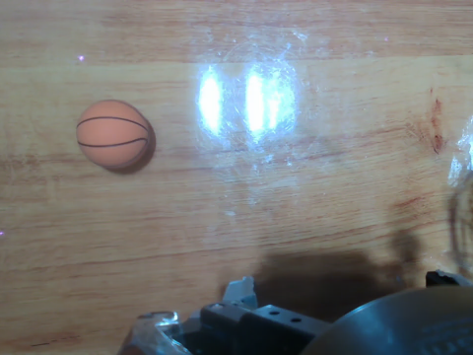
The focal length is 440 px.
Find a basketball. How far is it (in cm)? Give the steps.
Position in the image: (112, 127)
Edges: (113, 100), (113, 168)
Span in the image = 168 - 100 = 68 px
Actual span ~ 5.7 cm
Depth = focal length * actual span / span in the image = 440 * 5.7 / 68 = 36.9 cm
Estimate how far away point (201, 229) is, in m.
0.43
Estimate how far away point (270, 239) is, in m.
0.43
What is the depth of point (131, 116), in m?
0.38
